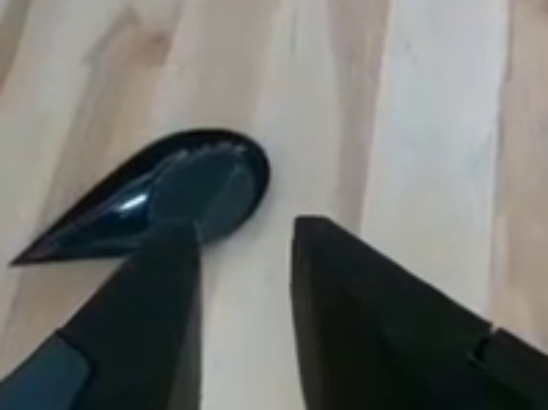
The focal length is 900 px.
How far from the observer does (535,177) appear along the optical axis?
0.313 meters

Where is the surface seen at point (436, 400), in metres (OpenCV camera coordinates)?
(0.012, 0.014, 0.071)

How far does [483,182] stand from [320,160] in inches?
2.26

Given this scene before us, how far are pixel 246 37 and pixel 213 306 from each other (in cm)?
11.8

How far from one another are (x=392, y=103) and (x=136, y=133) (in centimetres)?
10.1

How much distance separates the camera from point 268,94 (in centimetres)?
35.3

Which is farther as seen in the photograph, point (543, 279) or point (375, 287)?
point (543, 279)

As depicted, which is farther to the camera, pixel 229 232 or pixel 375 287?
pixel 229 232

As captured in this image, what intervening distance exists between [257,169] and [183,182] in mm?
27

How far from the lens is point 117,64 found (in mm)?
377

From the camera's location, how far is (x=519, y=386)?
0.071 metres

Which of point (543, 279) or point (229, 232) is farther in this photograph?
point (229, 232)

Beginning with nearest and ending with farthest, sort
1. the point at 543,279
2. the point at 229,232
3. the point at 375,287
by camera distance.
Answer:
the point at 375,287
the point at 543,279
the point at 229,232

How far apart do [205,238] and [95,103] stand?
87mm

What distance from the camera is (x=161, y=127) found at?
1.170 ft

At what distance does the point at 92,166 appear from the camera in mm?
355

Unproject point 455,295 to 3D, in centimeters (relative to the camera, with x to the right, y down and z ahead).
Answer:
(5.7, 2.8, 29.9)

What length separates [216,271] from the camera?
321mm

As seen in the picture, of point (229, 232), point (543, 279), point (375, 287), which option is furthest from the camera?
point (229, 232)

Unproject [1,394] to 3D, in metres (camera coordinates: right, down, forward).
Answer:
(-0.020, 0.014, 0.065)

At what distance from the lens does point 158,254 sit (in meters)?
0.095

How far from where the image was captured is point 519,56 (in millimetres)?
337

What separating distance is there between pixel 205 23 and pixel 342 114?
0.079m
